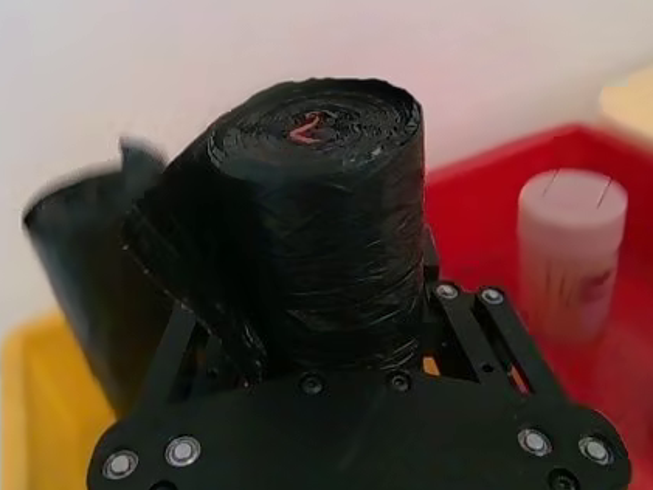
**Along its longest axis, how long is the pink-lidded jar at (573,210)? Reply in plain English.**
Tip to tip, the pink-lidded jar at (573,210) measures about 0.081 meters.

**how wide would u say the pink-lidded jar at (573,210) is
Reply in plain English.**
The breadth of the pink-lidded jar at (573,210) is about 0.042 meters.

